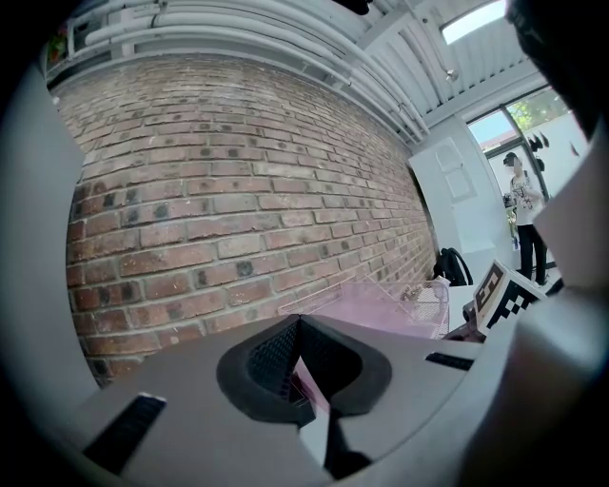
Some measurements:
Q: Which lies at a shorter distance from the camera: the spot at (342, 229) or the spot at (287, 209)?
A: The closer one is the spot at (287, 209).
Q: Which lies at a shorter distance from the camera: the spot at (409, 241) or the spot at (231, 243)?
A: The closer one is the spot at (231, 243).
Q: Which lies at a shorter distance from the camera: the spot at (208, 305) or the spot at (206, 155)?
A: The closer one is the spot at (208, 305).
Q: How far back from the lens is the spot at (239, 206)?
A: The depth is 0.358 m.
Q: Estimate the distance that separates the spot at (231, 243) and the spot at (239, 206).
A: I'd say 0.100 m.
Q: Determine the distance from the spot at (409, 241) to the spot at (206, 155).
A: Estimated: 1.200 m.
